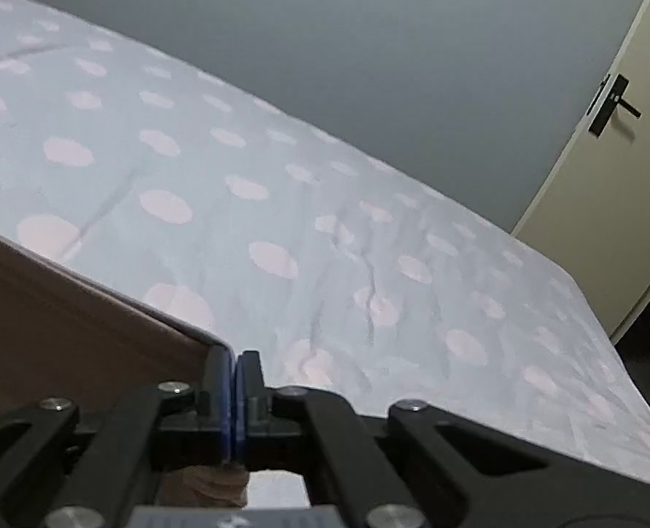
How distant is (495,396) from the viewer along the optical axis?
2.286 feet

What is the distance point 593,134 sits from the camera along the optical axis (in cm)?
192.4

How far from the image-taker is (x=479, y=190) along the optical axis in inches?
83.94

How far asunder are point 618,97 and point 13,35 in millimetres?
2015

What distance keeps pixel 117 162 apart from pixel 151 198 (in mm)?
88

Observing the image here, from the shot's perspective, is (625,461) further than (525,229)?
No

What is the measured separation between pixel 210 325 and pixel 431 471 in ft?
1.579

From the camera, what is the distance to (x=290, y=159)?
1034 millimetres

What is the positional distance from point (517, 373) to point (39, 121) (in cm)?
78.9

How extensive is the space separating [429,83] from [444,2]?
0.321 m

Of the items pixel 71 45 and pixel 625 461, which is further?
pixel 71 45

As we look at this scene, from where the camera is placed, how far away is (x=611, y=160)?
1.964 meters

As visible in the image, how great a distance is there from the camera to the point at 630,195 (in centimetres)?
202.4

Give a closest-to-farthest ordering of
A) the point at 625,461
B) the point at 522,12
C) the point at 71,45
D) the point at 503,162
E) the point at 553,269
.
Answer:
the point at 625,461, the point at 71,45, the point at 553,269, the point at 522,12, the point at 503,162

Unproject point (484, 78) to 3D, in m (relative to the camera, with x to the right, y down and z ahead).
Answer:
(0.632, -0.694, 1.959)

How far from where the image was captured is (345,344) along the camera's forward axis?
0.624 metres

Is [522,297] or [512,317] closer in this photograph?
[512,317]

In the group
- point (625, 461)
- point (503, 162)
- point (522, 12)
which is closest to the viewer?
point (625, 461)

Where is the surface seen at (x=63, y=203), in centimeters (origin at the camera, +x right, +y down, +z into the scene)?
(-29.4, -6.7, 56.7)

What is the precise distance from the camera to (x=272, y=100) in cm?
203.7

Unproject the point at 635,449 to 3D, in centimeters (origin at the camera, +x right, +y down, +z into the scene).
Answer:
(53.1, 31.1, 77.5)

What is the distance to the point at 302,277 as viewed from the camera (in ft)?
2.309

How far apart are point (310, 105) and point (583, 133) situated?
3.554ft
